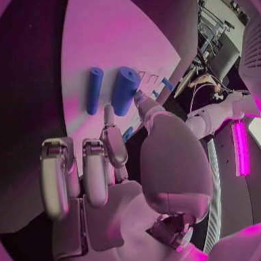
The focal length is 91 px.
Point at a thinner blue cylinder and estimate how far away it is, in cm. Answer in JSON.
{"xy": [94, 89], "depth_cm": 9.2}
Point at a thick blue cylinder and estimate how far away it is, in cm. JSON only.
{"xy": [126, 89], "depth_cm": 12.1}
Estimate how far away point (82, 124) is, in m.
0.14
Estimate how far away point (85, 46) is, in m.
0.07
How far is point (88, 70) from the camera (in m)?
0.09
